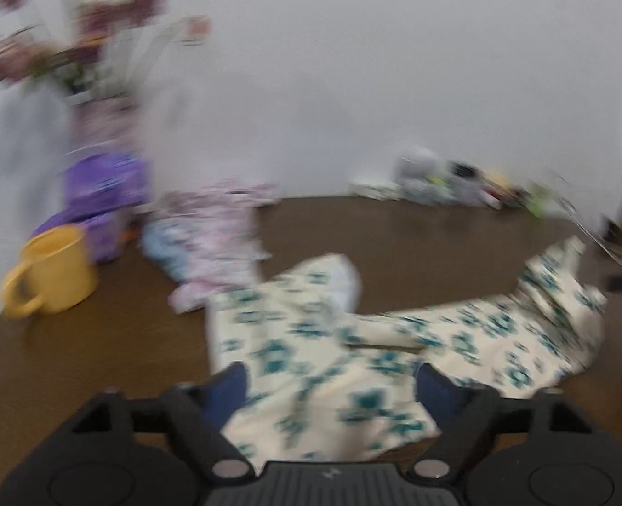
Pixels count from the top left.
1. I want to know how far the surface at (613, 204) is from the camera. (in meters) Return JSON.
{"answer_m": 1.200}
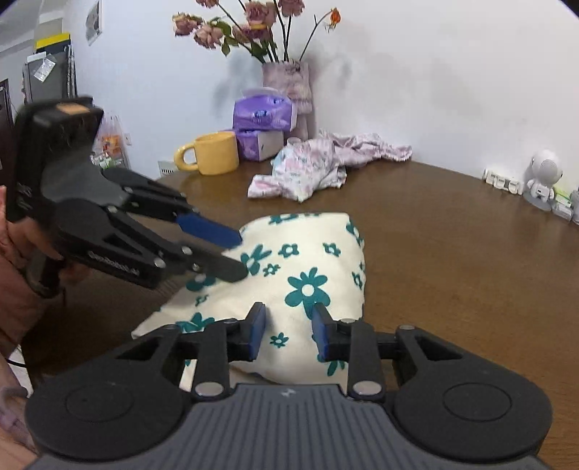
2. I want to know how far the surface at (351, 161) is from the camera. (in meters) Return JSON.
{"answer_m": 0.535}
